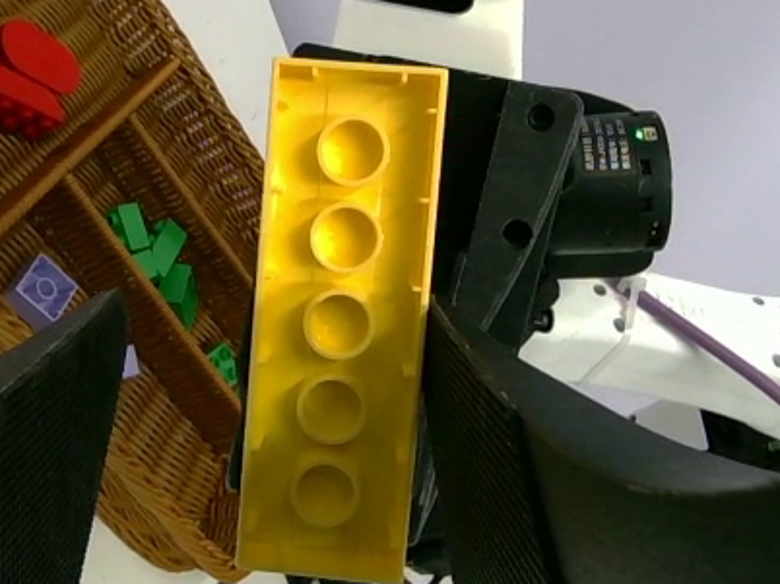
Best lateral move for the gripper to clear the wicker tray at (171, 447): right.
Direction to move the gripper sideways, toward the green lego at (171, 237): left.
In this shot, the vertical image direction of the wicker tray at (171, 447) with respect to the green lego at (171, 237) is down.
